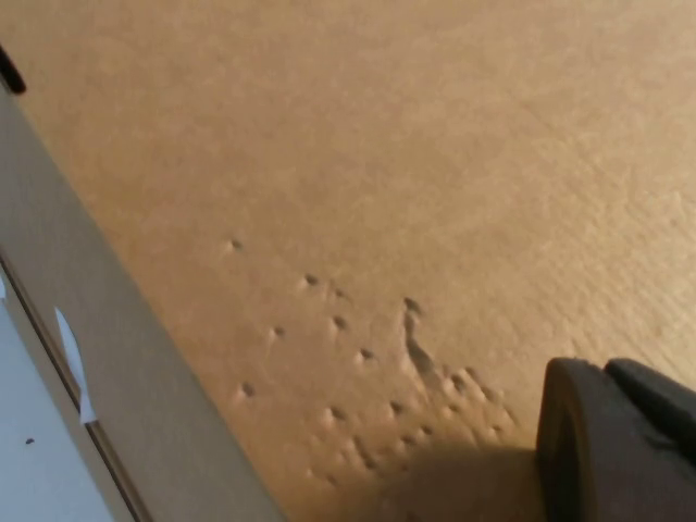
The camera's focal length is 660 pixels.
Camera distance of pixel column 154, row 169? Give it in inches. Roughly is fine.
5 inches.
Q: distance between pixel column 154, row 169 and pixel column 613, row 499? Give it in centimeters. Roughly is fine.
10 centimeters.
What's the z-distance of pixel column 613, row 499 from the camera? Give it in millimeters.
74 millimeters.
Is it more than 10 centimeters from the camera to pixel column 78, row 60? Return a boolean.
True
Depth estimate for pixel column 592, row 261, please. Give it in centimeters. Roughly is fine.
14 centimeters.
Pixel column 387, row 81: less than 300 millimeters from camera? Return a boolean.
True
